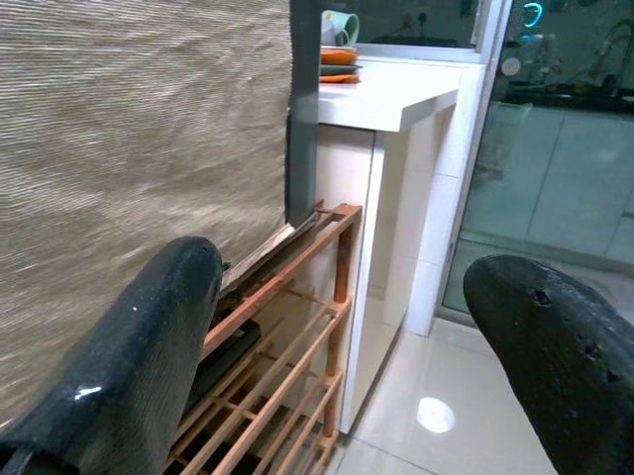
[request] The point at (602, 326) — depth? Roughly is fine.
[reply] The point at (602, 326) sits about 6 centimetres away.
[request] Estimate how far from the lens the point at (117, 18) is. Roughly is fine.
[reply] It's 21 centimetres away.
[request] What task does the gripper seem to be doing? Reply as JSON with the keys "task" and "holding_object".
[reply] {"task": "unclear, the open gripper is beside a slatted rack", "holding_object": false}
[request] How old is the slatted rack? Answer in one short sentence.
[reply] I can't tell the rack's age from this photo.
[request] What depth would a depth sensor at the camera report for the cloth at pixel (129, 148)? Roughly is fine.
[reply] Depth: 23 centimetres.
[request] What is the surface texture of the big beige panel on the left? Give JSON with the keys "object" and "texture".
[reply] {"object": "beige panel", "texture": "fine wavy ridges, like woven fabric"}
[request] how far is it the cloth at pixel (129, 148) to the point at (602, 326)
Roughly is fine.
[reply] My estimate is 24 centimetres.
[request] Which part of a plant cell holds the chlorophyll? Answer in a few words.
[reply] The chloroplasts
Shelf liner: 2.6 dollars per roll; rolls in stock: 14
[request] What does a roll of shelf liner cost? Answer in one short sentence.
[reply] A roll of shelf liner costs 2.6 dollars.
